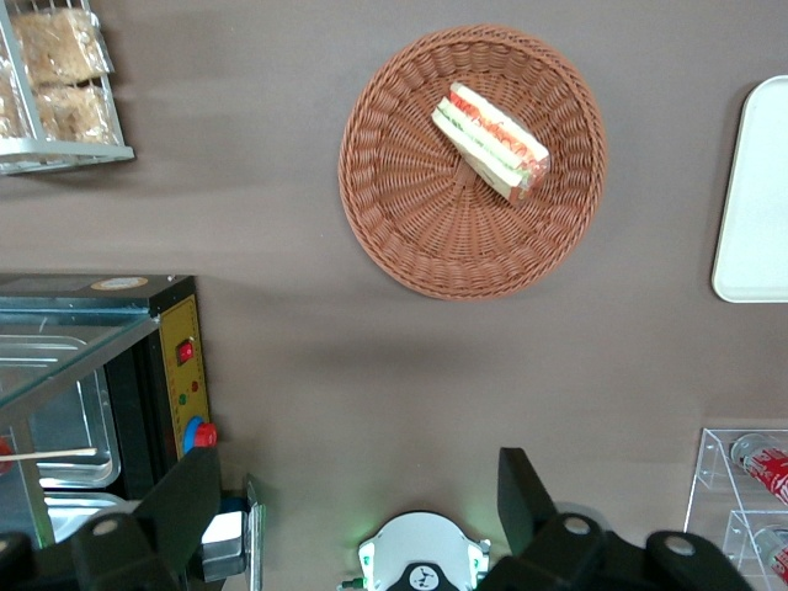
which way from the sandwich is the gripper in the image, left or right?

Left

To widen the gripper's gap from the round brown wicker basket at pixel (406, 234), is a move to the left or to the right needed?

Left

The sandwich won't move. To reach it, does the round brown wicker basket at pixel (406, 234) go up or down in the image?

Up

